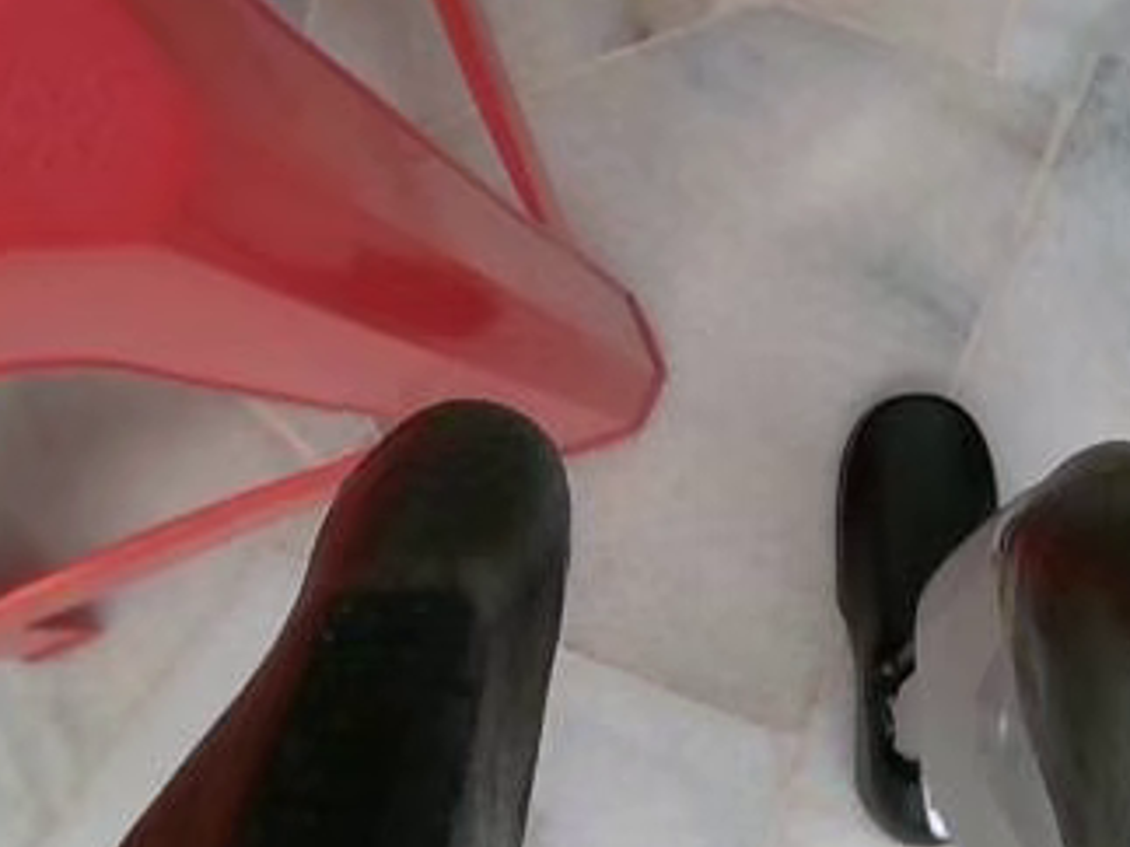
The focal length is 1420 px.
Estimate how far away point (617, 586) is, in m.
0.657
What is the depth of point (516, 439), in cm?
10.3
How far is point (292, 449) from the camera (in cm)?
67.0
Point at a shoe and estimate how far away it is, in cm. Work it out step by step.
Location: (914, 495)
Edges: (867, 809), (933, 398)
Apparent size = sqrt((933 - 867)^2 + (809 - 398)^2) = 416 px
Real size: about 18.6 cm
Depth = focal length * real size / apparent size = 1420 * 18.6 / 416 = 63.5 cm
